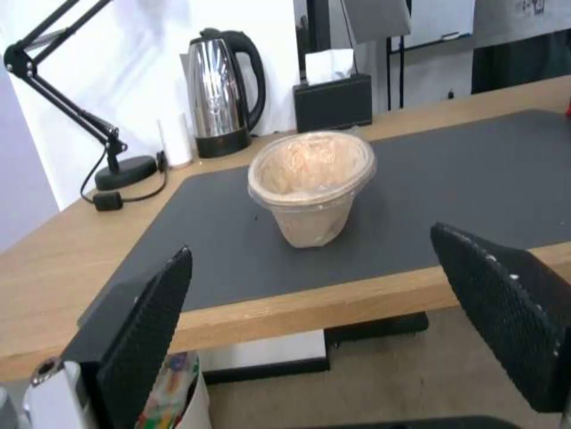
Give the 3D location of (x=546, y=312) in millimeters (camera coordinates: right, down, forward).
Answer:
(63, 16, 68)

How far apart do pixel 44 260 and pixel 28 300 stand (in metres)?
0.101

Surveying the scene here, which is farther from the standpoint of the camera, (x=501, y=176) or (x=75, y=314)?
(x=501, y=176)

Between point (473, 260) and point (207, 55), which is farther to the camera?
point (207, 55)

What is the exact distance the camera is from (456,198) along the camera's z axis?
1.202 ft

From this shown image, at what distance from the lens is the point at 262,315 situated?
0.262m

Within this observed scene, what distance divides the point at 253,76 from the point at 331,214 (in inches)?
25.40

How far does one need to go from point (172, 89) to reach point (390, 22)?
1471 mm

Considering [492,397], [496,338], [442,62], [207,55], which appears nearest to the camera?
[496,338]

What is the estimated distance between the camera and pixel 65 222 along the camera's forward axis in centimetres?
56.2

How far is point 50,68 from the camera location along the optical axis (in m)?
0.857

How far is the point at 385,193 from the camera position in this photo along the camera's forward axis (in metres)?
0.417

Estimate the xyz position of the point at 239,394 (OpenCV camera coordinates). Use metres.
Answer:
(-0.184, 0.540, 1.200)

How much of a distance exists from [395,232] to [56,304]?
0.402m

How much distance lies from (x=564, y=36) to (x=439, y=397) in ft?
3.554

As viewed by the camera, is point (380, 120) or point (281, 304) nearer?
point (281, 304)

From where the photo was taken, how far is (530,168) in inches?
15.54

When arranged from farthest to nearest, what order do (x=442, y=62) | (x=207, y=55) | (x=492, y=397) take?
(x=442, y=62), (x=492, y=397), (x=207, y=55)

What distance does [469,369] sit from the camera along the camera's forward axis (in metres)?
1.135

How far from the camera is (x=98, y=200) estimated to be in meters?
0.565

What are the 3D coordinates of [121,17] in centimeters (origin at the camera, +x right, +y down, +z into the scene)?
(-46.4, -43.4, 81.1)

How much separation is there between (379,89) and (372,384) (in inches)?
106.73

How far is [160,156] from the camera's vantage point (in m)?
0.778
